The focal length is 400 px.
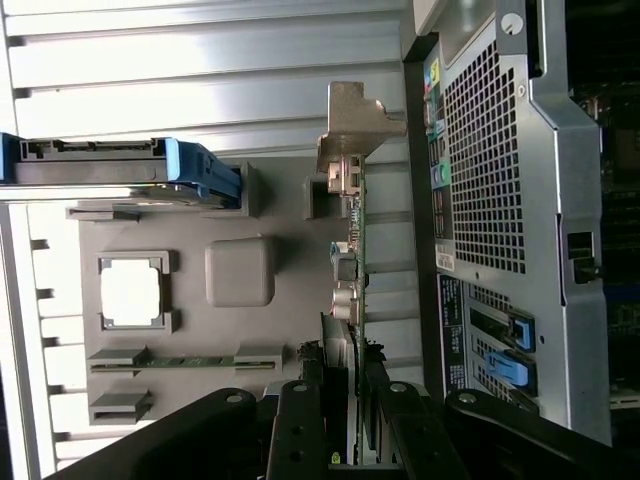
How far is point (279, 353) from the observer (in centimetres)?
29.6

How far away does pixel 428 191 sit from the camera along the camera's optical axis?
0.297 m

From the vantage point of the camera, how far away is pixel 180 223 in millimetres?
309

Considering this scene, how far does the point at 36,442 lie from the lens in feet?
1.061

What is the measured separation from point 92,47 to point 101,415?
11.24 inches

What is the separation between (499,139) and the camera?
189 mm

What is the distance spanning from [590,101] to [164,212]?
335 mm

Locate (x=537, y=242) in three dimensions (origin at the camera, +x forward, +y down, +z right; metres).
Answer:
(0.163, -0.001, 0.091)

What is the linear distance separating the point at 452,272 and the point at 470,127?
0.097 metres

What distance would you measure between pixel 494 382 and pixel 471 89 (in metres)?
0.186

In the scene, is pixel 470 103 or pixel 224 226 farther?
pixel 224 226

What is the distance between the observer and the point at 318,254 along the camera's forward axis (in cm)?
31.2

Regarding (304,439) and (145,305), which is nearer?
(304,439)

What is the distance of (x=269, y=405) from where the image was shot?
0.338ft

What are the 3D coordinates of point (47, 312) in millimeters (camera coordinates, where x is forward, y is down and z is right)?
(317, 55, -221)

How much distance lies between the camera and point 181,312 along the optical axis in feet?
1.022

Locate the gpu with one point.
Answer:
(357, 250)

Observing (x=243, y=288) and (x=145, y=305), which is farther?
(x=145, y=305)
